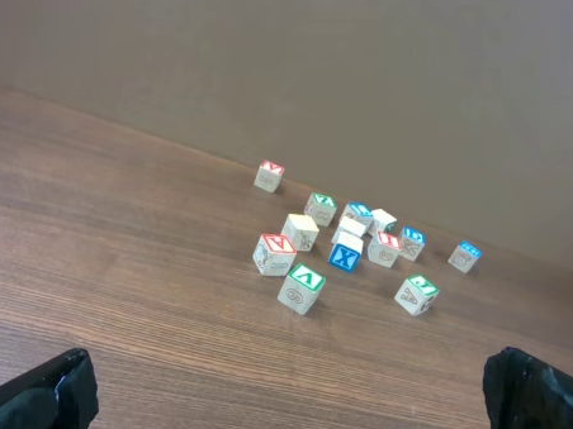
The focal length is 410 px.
If the green-faced cube at (416,294) were dragged vertically to the bottom of the photo, would the bottom-left quarter contain it?
1. yes
2. no
Answer: 2
If the gripper shifted slightly left, as seen from its camera, would its distance to the green-faced cube at (416,294) become larger or smaller?
1. smaller
2. larger
Answer: 2
